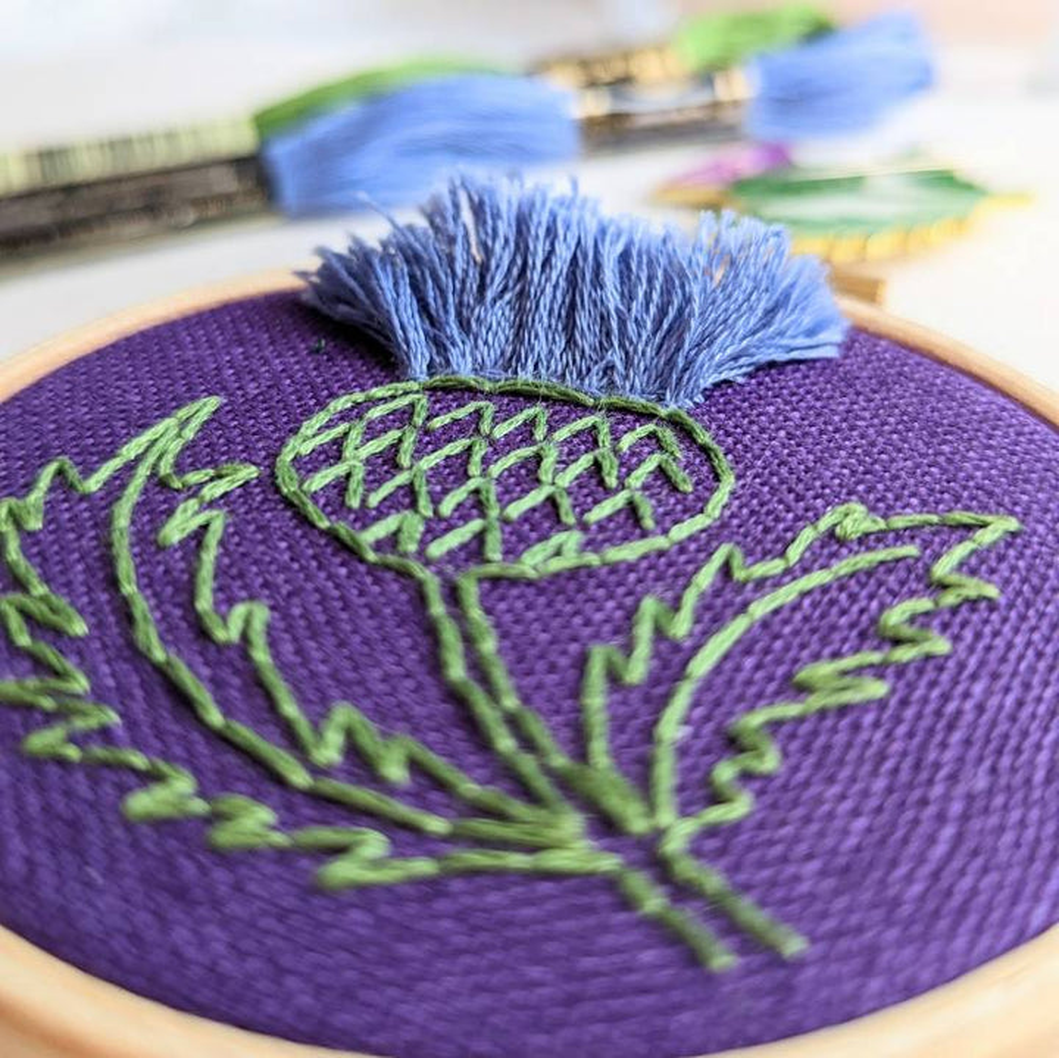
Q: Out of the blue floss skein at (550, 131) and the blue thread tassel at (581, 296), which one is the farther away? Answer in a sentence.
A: In this photo, of the blue floss skein at (550, 131) and the blue thread tassel at (581, 296), the more distant one is the blue floss skein.
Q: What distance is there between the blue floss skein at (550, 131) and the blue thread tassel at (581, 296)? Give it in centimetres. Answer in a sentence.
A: The real-world distance between the blue floss skein at (550, 131) and the blue thread tassel at (581, 296) is approximately 9.1 centimetres.
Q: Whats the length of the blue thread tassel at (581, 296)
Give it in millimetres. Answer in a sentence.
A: The longest measurement of the blue thread tassel at (581, 296) is around 45 millimetres.
